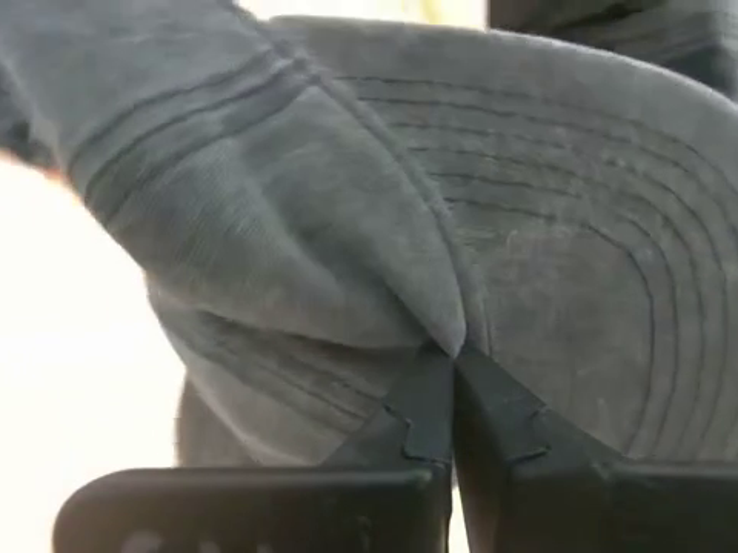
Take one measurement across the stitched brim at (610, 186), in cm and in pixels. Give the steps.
Real size: about 6.5 cm
Edge pixels: (475, 277), (732, 105)
Size in the image = sqrt((732 - 475)^2 + (277 - 105)^2) = 309 px
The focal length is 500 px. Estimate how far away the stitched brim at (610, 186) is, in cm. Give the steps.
Distance from the camera = focal length * real size / size in the image = 500 * 6.5 / 309 = 10.5 cm
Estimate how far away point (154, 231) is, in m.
0.099
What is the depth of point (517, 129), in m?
0.108
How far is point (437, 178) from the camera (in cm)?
10.9
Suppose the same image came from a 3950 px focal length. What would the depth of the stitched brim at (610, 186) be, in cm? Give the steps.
Distance from the camera = focal length * real size / size in the image = 3950 * 6.5 / 309 = 83.1 cm
